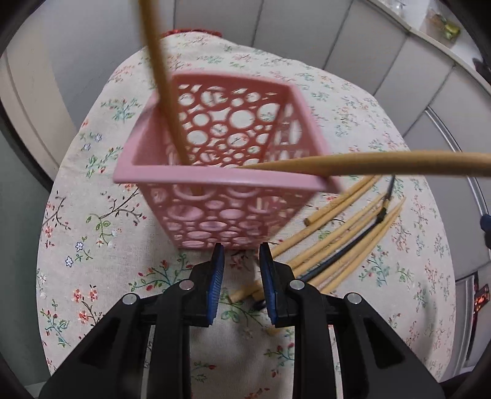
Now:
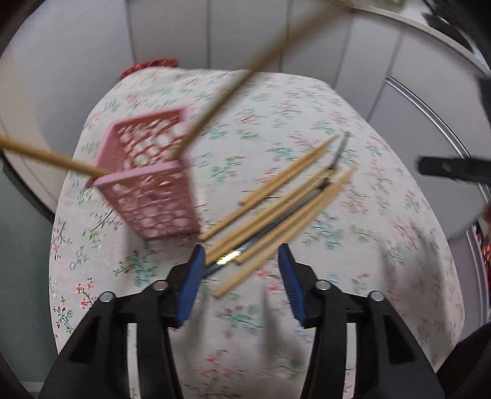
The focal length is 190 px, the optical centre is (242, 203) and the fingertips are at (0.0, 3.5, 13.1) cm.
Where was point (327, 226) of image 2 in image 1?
[379, 260]
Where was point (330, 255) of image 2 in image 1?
[378, 291]
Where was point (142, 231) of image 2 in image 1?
[183, 241]
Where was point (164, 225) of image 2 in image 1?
[217, 239]
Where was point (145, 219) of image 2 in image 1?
[197, 233]
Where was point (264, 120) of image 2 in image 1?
[326, 124]
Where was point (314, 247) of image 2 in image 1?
[367, 282]
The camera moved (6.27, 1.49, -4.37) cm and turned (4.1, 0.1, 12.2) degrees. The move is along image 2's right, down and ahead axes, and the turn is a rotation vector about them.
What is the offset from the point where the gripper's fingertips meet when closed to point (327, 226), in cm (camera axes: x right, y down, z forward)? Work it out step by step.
Match in image 1: (379, 260)
Lens distortion: too large to triangulate
Depth: about 19.8 cm
Right of the camera: about 9.7 cm
Down from the camera: about 2.6 cm
From the fingertips = (right, down, depth) - fingertips = (9.7, 2.6, 19.8) - (0.0, 3.5, 13.1) = (9.7, -0.9, 6.7) cm
Between the fingers? no
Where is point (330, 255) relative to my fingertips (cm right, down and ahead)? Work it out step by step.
Match in image 1: (378, 291)
Lens distortion: too large to triangulate
Depth: about 17.8 cm
Right of the camera: about 9.3 cm
Down from the camera: about 5.4 cm
From the fingertips = (right, down, depth) - fingertips = (9.3, 5.4, 17.8) - (0.0, 3.5, 13.1) = (9.3, 1.9, 4.7) cm
Between the fingers? no
